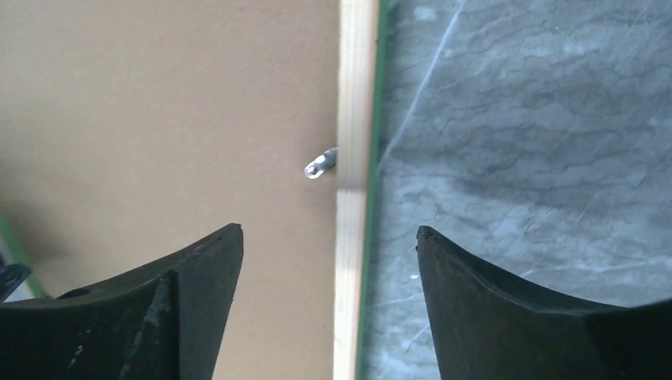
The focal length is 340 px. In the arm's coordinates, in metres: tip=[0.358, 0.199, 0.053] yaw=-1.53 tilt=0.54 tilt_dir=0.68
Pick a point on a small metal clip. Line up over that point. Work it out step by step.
Small metal clip: pixel (322, 162)
Where the gripper would land: (352, 199)
Error right in the image: about -0.017 m
Error up in the image: about 0.017 m
Image right, in the arm's axes = (cos(yaw), sin(yaw)) = (cos(-1.53), sin(-1.53)) = (0.041, -0.999)
Image up, in the arm's axes = (-sin(yaw), cos(yaw)) = (0.999, 0.041)
Move = error right * image right + error up * image up = -0.017 * (0.041, -0.999) + 0.017 * (0.999, 0.041) = (0.016, 0.018) m
New position = tip + move = (0.358, 0.199) + (0.016, 0.018) = (0.374, 0.217) m
Length of the move = sqrt(0.016^2 + 0.018^2) = 0.024 m
Lined up before the move (within 0.02 m)? 0.024 >= 0.02, so no
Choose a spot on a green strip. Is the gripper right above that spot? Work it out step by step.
Green strip: pixel (381, 39)
Where the gripper would land: (352, 199)
Error right in the image: about 0.010 m
Error up in the image: about 0.076 m
Image right, in the arm's axes = (cos(yaw), sin(yaw)) = (cos(-1.53), sin(-1.53)) = (0.041, -0.999)
Image up, in the arm's axes = (-sin(yaw), cos(yaw)) = (0.999, 0.041)
Move = error right * image right + error up * image up = 0.010 * (0.041, -0.999) + 0.076 * (0.999, 0.041) = (0.076, -0.007) m
New position = tip + move = (0.358, 0.199) + (0.076, -0.007) = (0.434, 0.192) m
Length of the move = sqrt(0.076^2 + (-0.007)^2) = 0.076 m
Lined up (within 0.02 m)? 0.076 >= 0.02, so no
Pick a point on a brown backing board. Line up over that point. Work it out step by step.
Brown backing board: pixel (169, 94)
Where the gripper would land: (352, 199)
Error right in the image: about -0.115 m
Error up in the image: about 0.046 m
Image right, in the arm's axes = (cos(yaw), sin(yaw)) = (cos(-1.53), sin(-1.53)) = (0.041, -0.999)
Image up, in the arm's axes = (-sin(yaw), cos(yaw)) = (0.999, 0.041)
Move = error right * image right + error up * image up = -0.115 * (0.041, -0.999) + 0.046 * (0.999, 0.041) = (0.041, 0.117) m
New position = tip + move = (0.358, 0.199) + (0.041, 0.117) = (0.399, 0.316) m
Length of the move = sqrt(0.041^2 + 0.117^2) = 0.124 m
Lined up before the move (within 0.02 m)? 0.124 >= 0.02, so no
